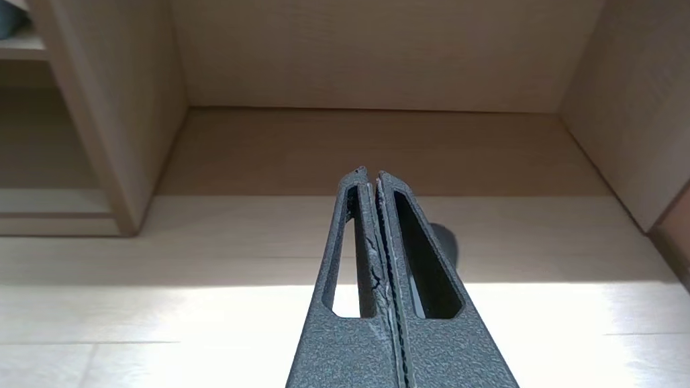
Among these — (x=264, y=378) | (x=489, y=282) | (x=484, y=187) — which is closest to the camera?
(x=264, y=378)

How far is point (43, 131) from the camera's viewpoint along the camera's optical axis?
1.063 metres

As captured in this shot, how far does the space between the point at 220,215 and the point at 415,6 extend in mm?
739

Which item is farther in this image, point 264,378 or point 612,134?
point 612,134

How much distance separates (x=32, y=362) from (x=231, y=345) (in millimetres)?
337

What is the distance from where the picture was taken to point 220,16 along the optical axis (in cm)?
114.5

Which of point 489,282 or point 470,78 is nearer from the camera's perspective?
point 489,282

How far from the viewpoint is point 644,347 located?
0.807 m

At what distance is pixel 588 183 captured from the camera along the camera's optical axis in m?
1.144

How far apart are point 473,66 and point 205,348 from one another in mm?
1029

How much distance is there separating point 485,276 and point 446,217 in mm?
176

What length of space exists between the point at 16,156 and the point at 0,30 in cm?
44.5

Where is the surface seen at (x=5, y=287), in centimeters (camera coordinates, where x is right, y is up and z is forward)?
(-66.8, -18.4, 82.5)

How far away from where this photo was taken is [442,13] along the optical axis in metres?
1.165

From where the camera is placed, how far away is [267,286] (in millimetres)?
864

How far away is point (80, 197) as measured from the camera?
0.909 meters

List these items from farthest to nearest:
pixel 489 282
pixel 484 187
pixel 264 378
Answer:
pixel 484 187 → pixel 489 282 → pixel 264 378

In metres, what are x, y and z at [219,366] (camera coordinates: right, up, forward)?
(-0.220, -0.300, 0.740)

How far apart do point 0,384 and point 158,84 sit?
2.252 feet

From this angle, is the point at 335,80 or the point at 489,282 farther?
the point at 335,80

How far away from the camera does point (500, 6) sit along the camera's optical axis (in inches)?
45.60

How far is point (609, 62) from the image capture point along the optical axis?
44.54 inches

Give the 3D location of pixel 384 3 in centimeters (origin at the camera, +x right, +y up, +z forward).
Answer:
(10.1, 50.2, 114.1)
